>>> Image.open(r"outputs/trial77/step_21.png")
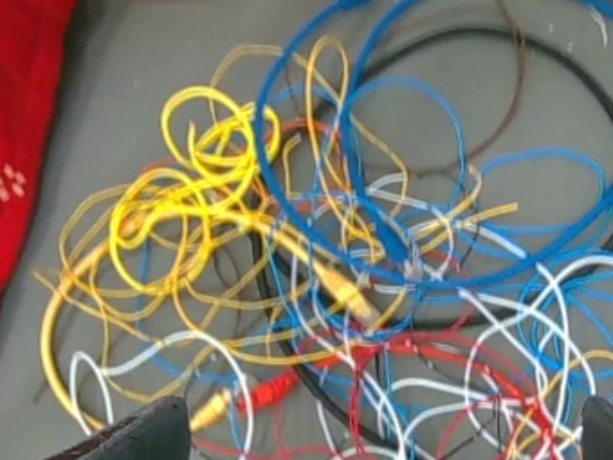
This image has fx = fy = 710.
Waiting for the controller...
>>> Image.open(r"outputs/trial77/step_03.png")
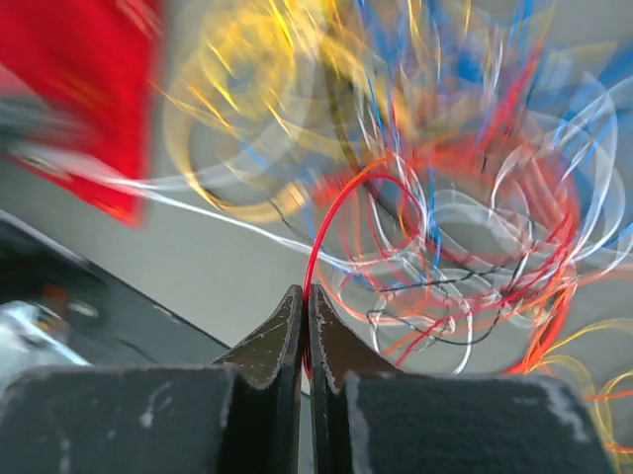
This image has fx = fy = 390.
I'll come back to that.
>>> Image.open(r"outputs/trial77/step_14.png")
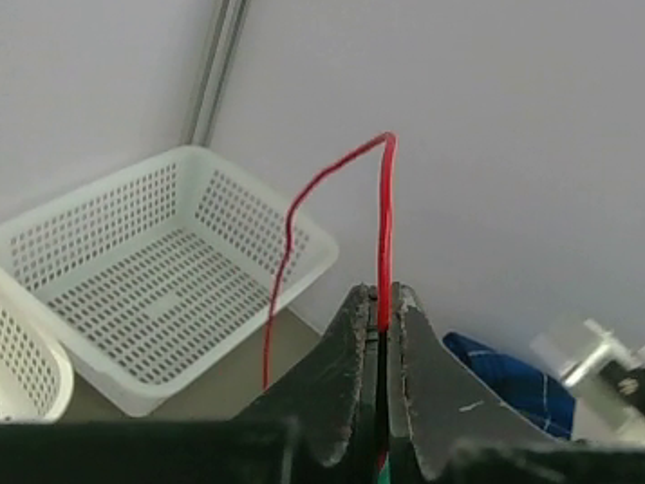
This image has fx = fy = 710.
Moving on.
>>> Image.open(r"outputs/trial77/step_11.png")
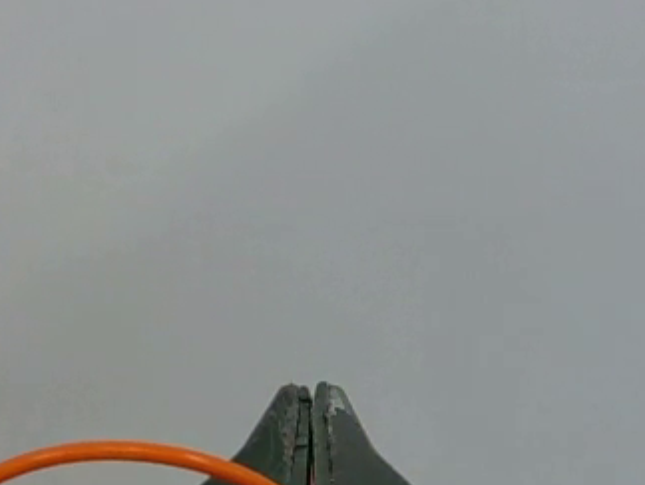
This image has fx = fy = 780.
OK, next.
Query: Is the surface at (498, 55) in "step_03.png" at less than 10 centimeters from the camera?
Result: No
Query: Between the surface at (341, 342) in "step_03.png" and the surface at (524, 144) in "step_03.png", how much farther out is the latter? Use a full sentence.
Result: Measured from the camera, the surface at (524, 144) in "step_03.png" sits behind the surface at (341, 342) in "step_03.png" by 19 centimeters.
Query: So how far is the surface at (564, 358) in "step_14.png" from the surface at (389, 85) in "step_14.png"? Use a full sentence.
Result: From the surface at (564, 358) in "step_14.png" to the surface at (389, 85) in "step_14.png" it is 55 centimeters.
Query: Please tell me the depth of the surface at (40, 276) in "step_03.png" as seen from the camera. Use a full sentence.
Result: The camera sees the surface at (40, 276) in "step_03.png" at a depth of 45 centimeters.
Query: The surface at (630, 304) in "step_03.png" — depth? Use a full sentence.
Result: The camera sees the surface at (630, 304) in "step_03.png" at a depth of 27 centimeters.
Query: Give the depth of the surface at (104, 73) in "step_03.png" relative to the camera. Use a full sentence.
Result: Along the camera's viewing axis, the surface at (104, 73) in "step_03.png" is 37 centimeters out.
